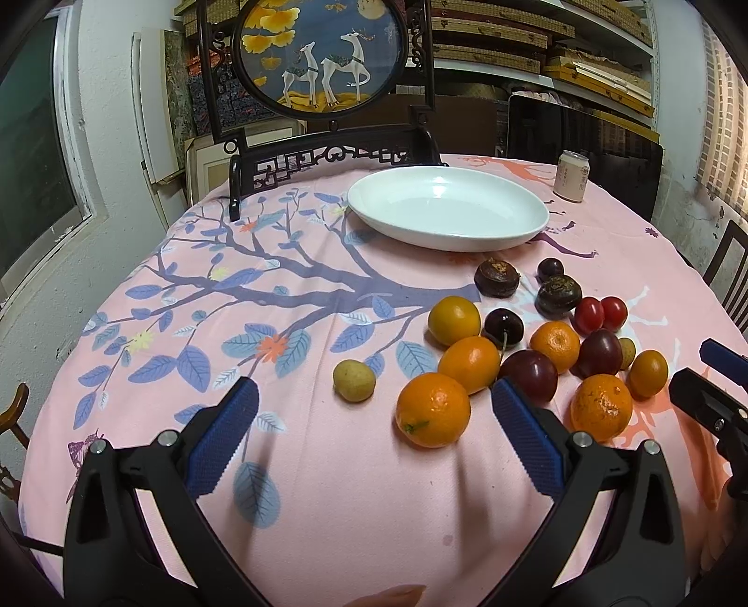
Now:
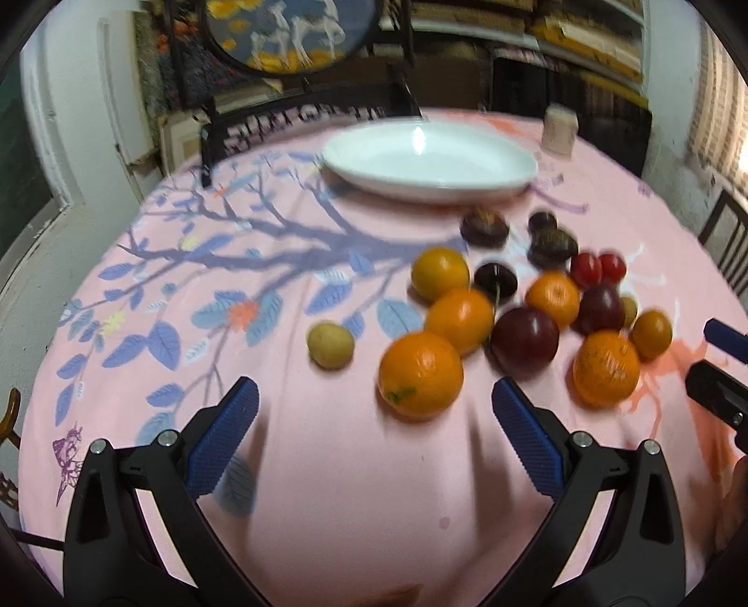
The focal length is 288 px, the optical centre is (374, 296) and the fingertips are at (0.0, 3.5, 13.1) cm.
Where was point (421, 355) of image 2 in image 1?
[435, 393]
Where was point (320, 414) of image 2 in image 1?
[342, 441]
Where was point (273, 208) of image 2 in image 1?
[301, 248]
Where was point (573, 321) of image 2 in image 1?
[572, 365]
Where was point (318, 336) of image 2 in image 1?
[343, 373]
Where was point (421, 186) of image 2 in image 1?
[440, 234]
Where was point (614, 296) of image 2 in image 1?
[613, 341]
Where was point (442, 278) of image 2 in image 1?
[456, 326]
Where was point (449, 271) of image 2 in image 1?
[462, 319]
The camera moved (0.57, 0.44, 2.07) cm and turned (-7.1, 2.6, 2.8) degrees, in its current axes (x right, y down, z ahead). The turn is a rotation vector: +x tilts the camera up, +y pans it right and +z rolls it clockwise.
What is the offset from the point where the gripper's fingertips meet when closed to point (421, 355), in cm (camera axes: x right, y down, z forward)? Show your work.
In image 1: (435, 393)
Lens distortion: small
With the camera's turn undone = (435, 393) rotated by (7.1, -2.6, -2.8) degrees = (423, 351)
Shift in y = 351 − 355 = -4 px, too small to triangulate
Estimated depth ≈ 11.9 cm
Right of the camera = (x − centre x) × depth / focal length = (421 − 374) × 11.9 / 288 = 1.9 cm
Down from the camera = (y − centre y) × depth / focal length = (355 − 296) × 11.9 / 288 = 2.4 cm
Offset = (right, down, depth) − fingertips = (1.9, 2.4, 11.9) − (0.0, 3.5, 13.1) = (1.9, -1.1, -1.2) cm
Between the fingers? maybe
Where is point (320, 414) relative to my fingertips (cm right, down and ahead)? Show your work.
In image 1: (342, 441)
Lens distortion: small
With the camera's turn undone = (342, 441) rotated by (7.1, -2.6, -2.8) degrees = (337, 401)
Shift in x = 337 − 320 = 17 px
Pixels from centre = 337 − 374 = -37 px
Depth = (focal length × move right − pixels from centre × move ahead) / shift = (288 × 0.57 − (-37) × 2.07) / 17 = (164.16 − (-76.59)) / 17 = 240.75 / 17 = 14.2 cm
Right of the camera ≈ -2.8 cm
Down from the camera ≈ 6.3 cm
Offset = (right, down, depth) − fingertips = (-2.8, 6.3, 14.2) − (0.0, 3.5, 13.1) = (-2.8, 2.8, 1.1) cm
Between the fingers? no
